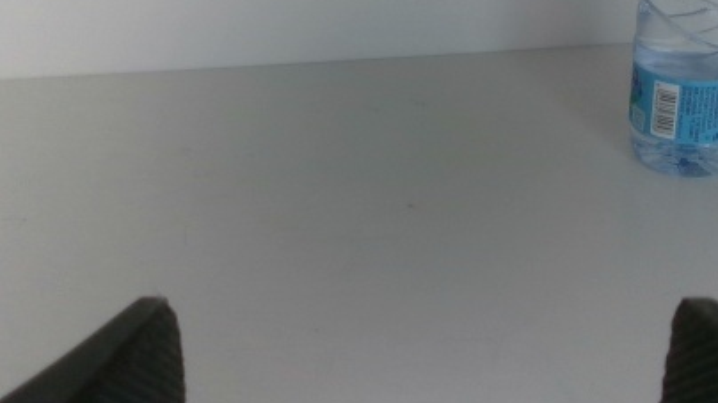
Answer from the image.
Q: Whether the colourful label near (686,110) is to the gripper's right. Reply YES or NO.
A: YES
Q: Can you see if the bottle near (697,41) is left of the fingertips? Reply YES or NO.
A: NO
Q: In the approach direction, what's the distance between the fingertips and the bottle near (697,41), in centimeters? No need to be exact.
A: Around 30 cm
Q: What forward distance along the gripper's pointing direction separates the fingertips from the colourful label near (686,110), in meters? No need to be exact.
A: Around 0.30 m
